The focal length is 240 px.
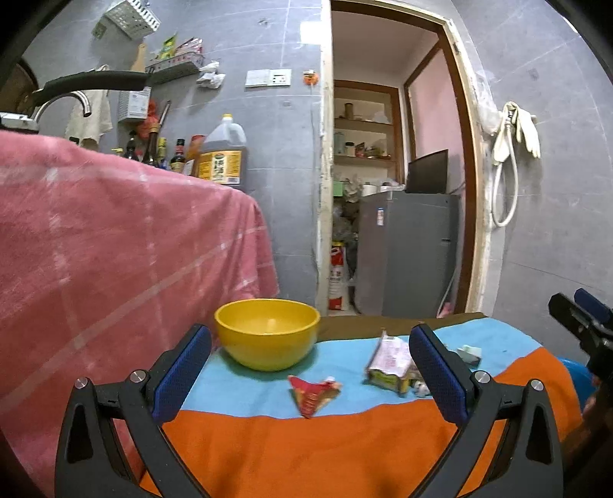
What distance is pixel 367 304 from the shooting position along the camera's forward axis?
4.706 ft

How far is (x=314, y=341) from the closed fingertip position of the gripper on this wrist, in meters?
0.171

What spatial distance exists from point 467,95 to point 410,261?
946 millimetres

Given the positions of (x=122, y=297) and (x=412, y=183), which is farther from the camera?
(x=412, y=183)

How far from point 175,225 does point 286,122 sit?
0.671m

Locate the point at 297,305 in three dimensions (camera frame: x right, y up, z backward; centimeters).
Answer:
(-1.5, -7.2, -35.0)

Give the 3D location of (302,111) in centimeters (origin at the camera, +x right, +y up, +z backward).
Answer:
(-1.8, 52.0, -71.8)

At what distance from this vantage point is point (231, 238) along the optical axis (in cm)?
42.3

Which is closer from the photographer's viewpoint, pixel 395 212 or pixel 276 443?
pixel 276 443

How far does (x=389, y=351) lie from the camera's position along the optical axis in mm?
251

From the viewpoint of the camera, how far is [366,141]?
1.976 m

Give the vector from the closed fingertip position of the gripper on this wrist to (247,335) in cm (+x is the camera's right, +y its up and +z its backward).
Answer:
(-6.3, -4.7, -10.3)

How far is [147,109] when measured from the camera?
0.598 meters

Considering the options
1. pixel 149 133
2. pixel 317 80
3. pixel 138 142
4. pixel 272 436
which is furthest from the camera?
pixel 317 80

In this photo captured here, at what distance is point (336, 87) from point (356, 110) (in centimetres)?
30.3

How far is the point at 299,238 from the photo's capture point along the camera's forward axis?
31.20 inches

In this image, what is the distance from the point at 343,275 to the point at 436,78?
1702mm

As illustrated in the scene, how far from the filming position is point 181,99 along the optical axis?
0.692 m

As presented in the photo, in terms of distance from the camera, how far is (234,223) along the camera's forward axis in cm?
44.2

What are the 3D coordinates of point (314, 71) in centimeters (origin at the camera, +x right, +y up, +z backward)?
(2.9, 70.3, -68.1)

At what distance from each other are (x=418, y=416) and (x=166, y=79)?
4.081 ft

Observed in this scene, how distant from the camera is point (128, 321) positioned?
0.144m

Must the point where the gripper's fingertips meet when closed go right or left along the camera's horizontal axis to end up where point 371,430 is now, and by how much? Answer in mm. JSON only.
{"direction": "right", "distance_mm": 58}

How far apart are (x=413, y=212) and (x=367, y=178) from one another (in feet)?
3.348

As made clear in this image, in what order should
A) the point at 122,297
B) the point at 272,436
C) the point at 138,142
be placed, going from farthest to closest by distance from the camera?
the point at 138,142, the point at 272,436, the point at 122,297

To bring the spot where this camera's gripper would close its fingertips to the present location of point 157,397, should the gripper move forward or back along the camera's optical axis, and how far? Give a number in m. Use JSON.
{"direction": "back", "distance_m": 0.076}

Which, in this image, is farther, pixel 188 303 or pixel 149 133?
pixel 149 133
